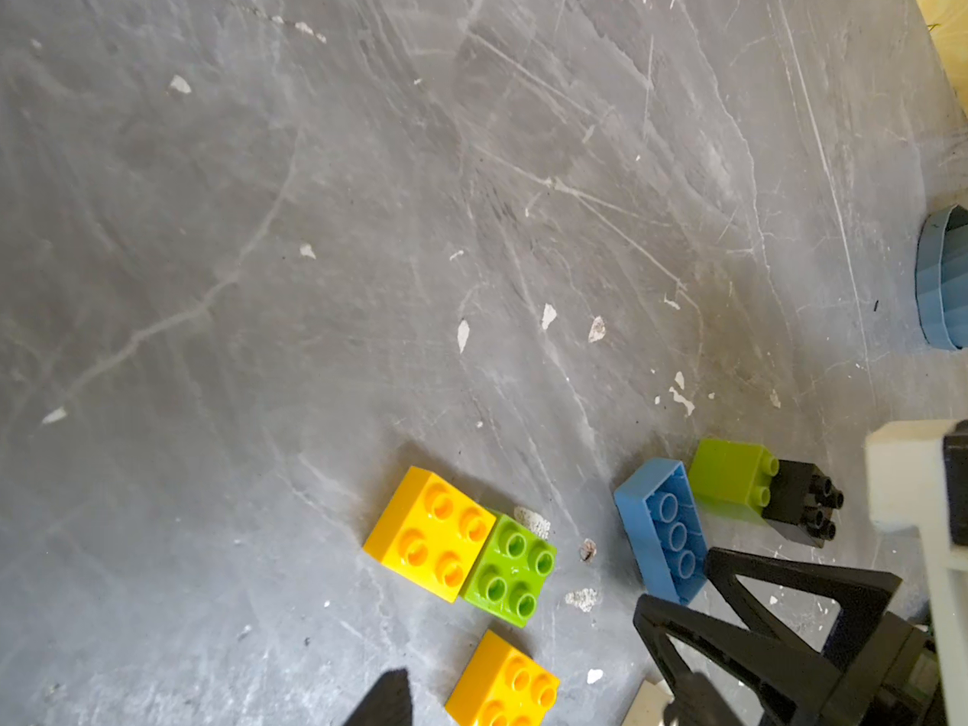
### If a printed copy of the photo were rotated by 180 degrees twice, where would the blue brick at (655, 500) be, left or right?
Right

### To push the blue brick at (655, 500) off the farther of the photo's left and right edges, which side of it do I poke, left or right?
Right

